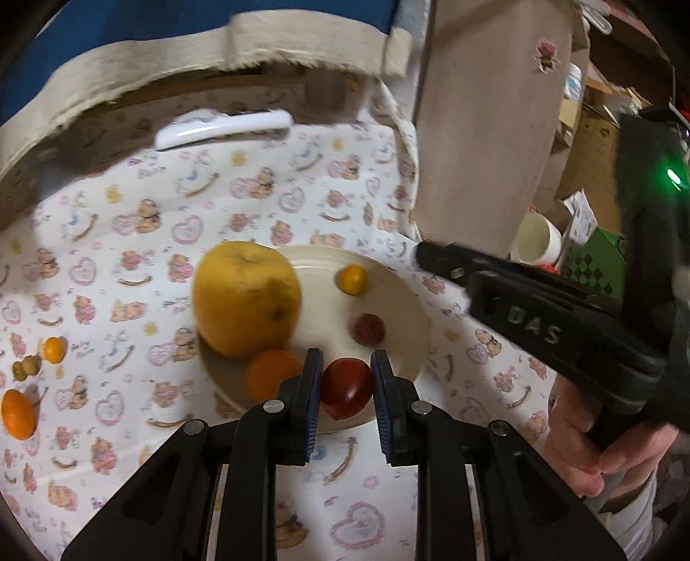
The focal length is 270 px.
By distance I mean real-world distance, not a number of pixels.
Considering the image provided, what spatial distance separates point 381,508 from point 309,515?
4.7cm

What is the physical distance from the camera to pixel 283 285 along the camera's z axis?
0.565 ft

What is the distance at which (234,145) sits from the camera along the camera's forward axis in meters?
0.217

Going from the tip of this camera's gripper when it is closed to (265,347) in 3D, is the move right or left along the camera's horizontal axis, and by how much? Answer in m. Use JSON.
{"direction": "left", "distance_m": 0.052}

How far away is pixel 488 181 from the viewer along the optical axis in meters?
0.289

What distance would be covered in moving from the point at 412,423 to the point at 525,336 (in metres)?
0.046

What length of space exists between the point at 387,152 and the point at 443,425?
373 mm

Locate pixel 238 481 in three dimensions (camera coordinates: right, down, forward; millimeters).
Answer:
(-24, 44, 45)

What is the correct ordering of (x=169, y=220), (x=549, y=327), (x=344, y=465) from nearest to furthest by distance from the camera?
(x=549, y=327), (x=344, y=465), (x=169, y=220)

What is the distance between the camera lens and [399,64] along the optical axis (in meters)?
0.195

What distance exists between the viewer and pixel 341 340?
0.223 metres

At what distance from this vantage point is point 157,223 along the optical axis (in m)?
0.211

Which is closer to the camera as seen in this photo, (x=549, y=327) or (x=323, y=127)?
(x=549, y=327)

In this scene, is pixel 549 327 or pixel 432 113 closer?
pixel 549 327

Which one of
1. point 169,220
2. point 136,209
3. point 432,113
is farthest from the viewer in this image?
point 432,113

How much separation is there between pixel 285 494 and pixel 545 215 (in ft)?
1.677

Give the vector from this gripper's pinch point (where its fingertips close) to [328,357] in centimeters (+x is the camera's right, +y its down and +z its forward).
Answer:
(-1.2, 2.1, 7.8)

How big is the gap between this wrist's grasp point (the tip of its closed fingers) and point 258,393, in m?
0.057

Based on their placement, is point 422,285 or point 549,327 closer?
point 549,327

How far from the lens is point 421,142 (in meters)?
0.341

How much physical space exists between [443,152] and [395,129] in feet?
0.256

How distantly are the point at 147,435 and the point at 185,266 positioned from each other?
0.182 m

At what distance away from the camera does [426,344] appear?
20.1cm

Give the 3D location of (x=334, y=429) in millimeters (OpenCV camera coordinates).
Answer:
(-6, 86, 145)

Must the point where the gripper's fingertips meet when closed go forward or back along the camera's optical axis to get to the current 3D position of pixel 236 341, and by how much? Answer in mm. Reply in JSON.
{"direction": "forward", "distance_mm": 29}

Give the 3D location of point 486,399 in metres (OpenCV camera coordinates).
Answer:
(0.128, 0.101, 0.198)

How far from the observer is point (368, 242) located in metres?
0.380
